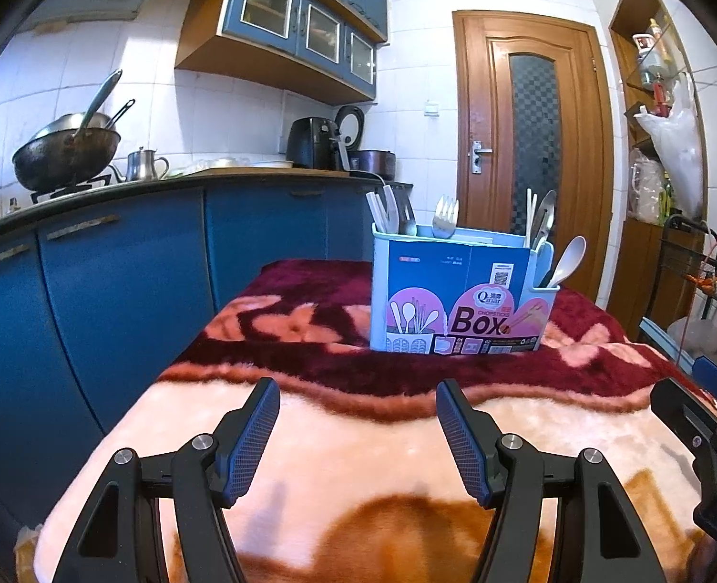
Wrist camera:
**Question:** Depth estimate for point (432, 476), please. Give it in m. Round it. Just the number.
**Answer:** 0.14

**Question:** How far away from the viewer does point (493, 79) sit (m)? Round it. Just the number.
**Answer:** 1.13

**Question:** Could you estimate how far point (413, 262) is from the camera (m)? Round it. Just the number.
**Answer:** 0.23

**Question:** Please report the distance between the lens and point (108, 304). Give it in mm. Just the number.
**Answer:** 404

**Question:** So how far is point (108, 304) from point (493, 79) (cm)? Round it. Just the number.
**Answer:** 179

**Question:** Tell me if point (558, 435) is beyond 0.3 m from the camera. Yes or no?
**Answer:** No

